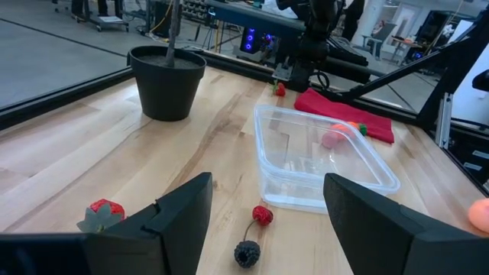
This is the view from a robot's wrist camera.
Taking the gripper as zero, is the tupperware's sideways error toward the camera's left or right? right
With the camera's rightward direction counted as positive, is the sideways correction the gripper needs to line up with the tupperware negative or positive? positive
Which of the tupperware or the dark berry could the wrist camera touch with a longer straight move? the tupperware
